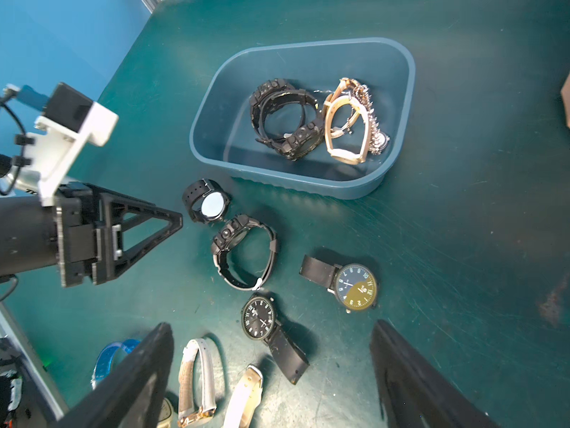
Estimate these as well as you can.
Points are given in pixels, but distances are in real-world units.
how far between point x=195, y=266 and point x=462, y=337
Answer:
11.2 in.
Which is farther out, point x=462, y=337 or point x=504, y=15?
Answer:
Point x=504, y=15.
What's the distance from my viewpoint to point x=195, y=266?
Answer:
12.3 in.
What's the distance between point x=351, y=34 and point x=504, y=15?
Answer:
6.9 in.
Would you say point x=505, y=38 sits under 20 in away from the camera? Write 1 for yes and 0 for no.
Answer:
1
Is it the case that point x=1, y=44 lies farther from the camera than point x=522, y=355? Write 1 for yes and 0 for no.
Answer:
1
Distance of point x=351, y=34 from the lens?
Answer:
14.2 in.
